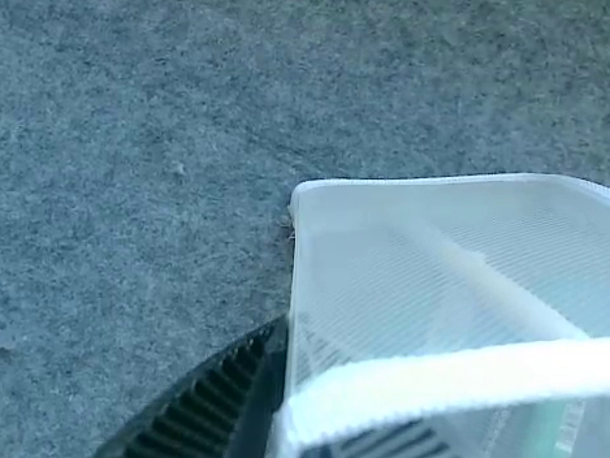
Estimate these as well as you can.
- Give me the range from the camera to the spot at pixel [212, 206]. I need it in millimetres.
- approximately 269 mm
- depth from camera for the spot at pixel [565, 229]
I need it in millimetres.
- approximately 254 mm
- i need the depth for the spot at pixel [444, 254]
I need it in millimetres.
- approximately 247 mm
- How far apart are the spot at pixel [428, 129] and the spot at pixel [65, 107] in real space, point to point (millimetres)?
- approximately 171 mm
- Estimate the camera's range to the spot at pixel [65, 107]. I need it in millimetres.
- approximately 279 mm
